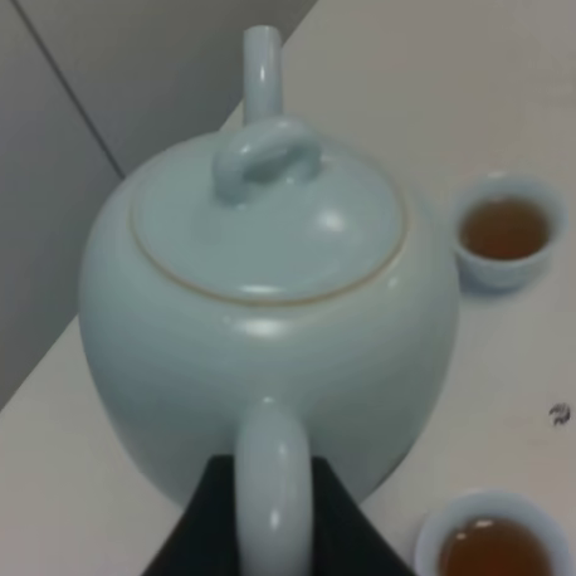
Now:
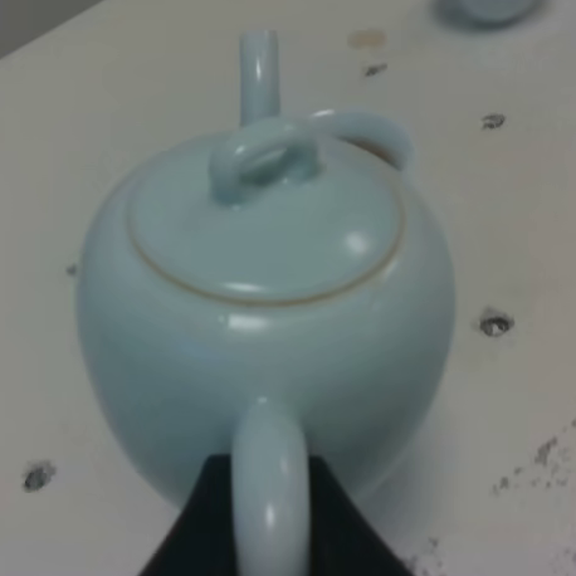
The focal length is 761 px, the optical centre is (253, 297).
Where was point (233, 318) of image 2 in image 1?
moved
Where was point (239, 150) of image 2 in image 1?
moved
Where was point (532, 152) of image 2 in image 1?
out of view
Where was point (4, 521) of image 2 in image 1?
out of view
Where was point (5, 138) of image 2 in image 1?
[65, 521]
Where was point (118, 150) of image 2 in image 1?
hidden
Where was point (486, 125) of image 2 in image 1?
[558, 417]
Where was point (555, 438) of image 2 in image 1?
out of view
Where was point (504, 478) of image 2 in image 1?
out of view
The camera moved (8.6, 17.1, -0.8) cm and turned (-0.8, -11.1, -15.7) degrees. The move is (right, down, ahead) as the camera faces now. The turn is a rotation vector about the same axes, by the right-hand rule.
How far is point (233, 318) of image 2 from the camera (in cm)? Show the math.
Match in image 1: it moved, so can't triangulate
Depth by eye ≈ 12.2 cm
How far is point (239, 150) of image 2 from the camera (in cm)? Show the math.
Match in image 1: it moved, so can't triangulate
Depth by eye ≈ 12.6 cm
